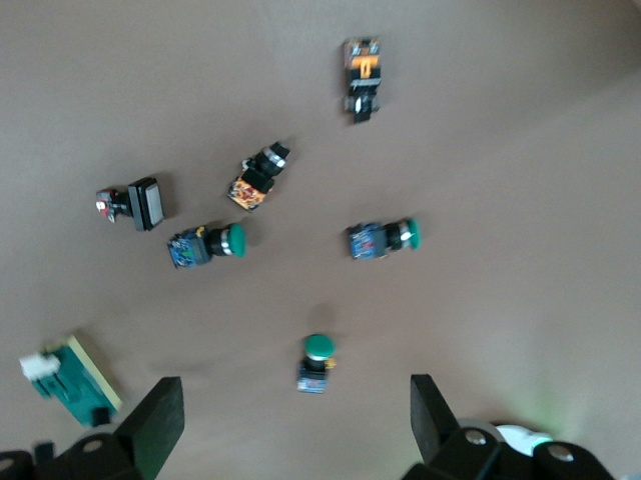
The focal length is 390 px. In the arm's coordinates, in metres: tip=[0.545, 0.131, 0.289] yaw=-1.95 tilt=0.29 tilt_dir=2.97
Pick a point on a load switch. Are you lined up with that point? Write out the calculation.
Load switch: pixel (69, 378)
Spot straight below the gripper: (293, 192)
Gap right in the image ≈ -0.276 m
Gap up in the image ≈ -0.209 m
Image right, in the arm's axes = (cos(yaw), sin(yaw)) = (cos(-1.95), sin(-1.95)) = (-0.370, -0.929)
Image up, in the arm's axes = (-sin(yaw), cos(yaw)) = (0.929, -0.370)
Move = gap right × image right + gap up × image up = -0.276 × (-0.370, -0.929) + (-0.209) × (0.929, -0.370) = (-0.092, 0.334) m
New position = tip + move = (0.545, 0.131) + (-0.092, 0.334) = (0.453, 0.465) m
Length of the move = √((-0.092)² + 0.334²) = 0.346 m
Lined up (within 0.02 m)? 0.346 ≥ 0.02, so no
